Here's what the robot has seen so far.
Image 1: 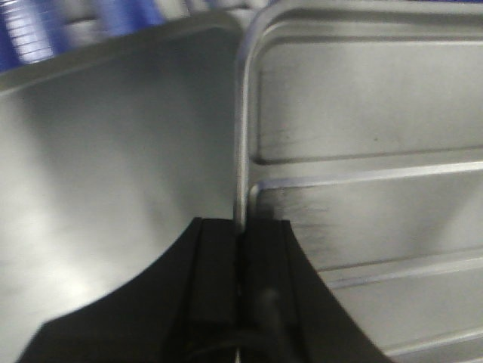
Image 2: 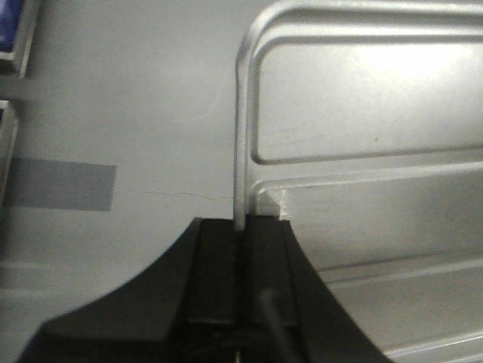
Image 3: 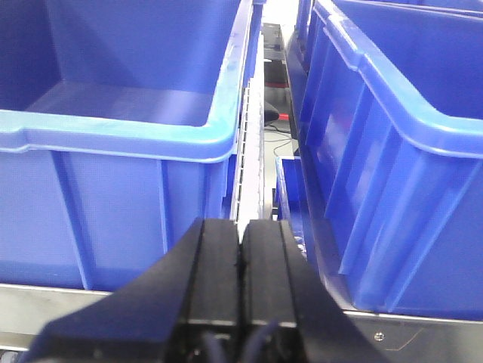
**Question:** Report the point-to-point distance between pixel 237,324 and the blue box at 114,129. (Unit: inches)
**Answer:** 6.5

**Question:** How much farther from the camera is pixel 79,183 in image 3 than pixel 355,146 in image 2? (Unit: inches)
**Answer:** 3.4

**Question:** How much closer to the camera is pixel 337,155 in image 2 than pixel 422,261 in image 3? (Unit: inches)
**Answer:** 4.0

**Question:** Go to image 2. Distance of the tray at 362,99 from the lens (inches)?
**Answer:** 5.9

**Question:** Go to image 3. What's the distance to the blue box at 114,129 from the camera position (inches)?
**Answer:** 8.5

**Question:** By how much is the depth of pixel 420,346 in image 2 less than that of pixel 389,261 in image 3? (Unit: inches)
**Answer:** 3.8

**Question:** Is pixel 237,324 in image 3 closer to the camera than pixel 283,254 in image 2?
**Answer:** Yes

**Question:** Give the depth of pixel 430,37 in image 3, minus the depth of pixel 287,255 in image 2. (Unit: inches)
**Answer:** 15.8

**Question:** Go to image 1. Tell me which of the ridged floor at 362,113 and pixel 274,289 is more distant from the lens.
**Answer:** ridged floor at 362,113

